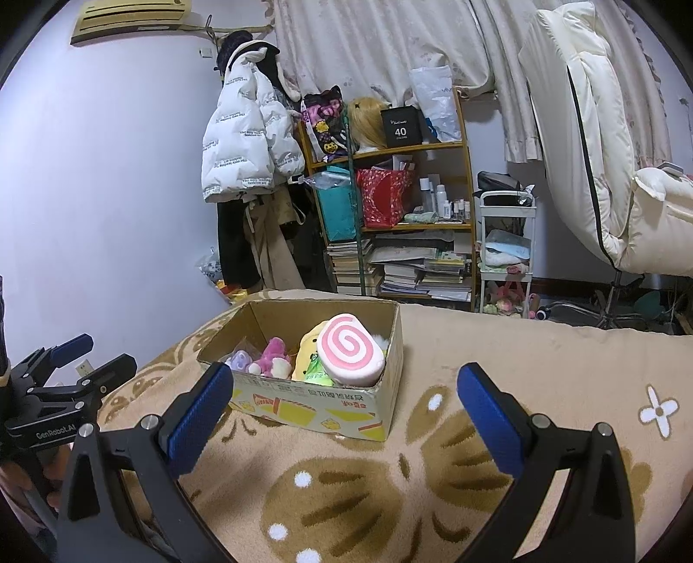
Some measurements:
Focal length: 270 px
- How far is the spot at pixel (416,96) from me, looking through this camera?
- 0.817 metres.
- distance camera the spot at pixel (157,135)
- 0.944 metres.
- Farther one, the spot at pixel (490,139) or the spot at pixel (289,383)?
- The spot at pixel (490,139).
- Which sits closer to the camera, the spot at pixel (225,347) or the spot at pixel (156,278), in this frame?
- The spot at pixel (225,347).
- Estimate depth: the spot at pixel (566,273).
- 1.003 metres.
